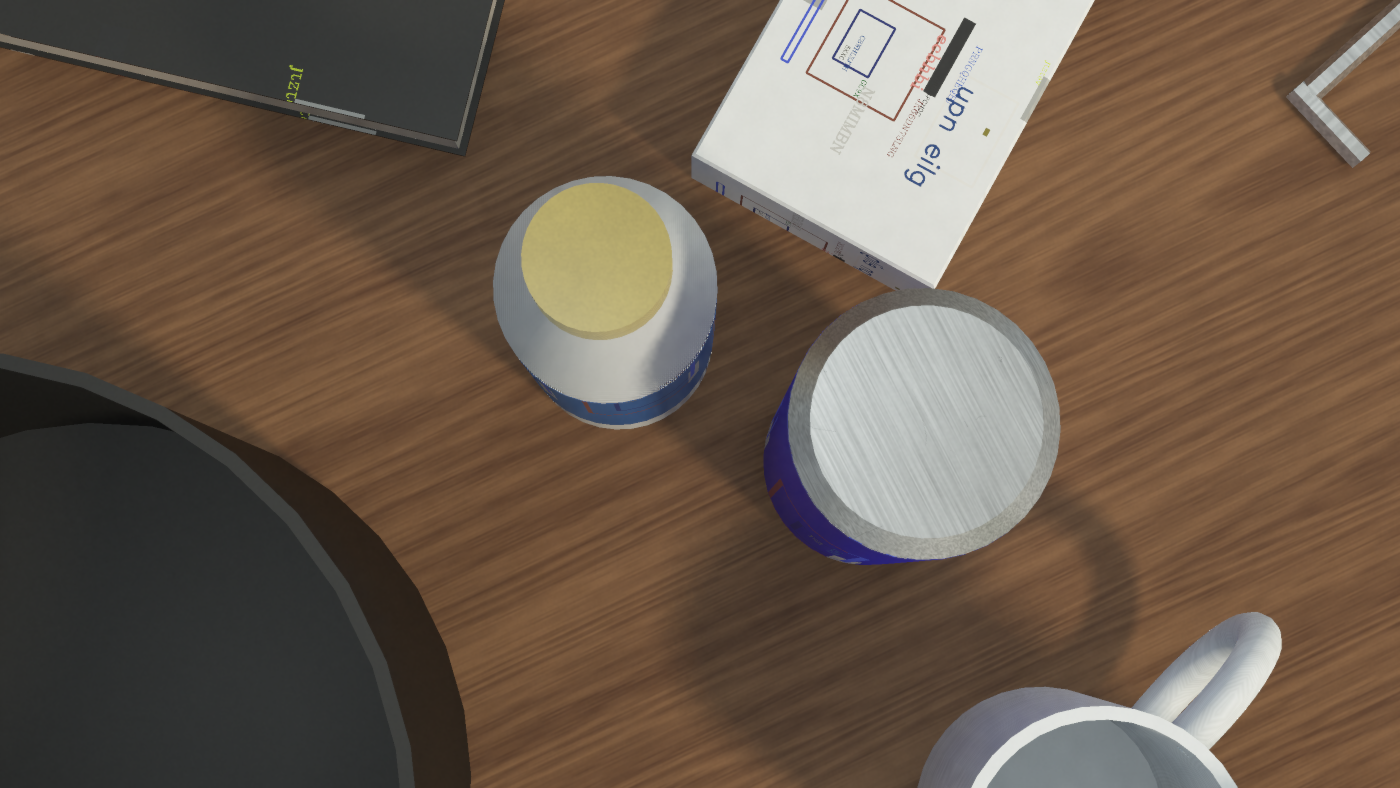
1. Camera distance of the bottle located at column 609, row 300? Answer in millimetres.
378 millimeters
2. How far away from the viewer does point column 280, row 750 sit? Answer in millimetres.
489 millimeters
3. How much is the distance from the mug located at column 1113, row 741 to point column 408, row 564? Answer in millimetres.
187 millimeters
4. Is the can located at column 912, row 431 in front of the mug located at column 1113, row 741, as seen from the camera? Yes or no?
yes
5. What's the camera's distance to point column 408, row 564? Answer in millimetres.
497 millimeters
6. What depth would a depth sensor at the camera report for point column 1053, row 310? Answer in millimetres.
505 millimeters
